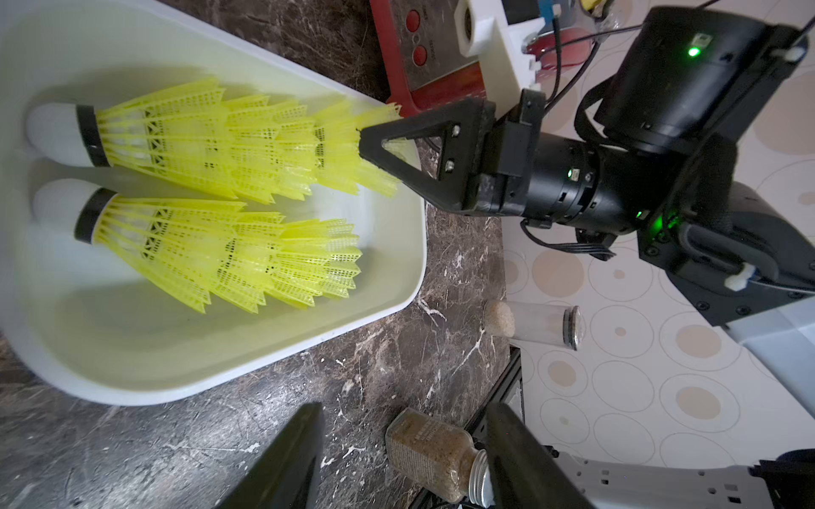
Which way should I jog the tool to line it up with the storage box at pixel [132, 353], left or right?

Left.

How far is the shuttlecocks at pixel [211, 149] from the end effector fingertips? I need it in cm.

About 15.8 cm.

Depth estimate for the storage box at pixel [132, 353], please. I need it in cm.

About 13.9 cm.

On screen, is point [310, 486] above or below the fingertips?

Below.

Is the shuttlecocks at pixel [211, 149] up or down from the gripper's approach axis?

Up.

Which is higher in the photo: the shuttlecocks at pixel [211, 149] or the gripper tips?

The shuttlecocks at pixel [211, 149].

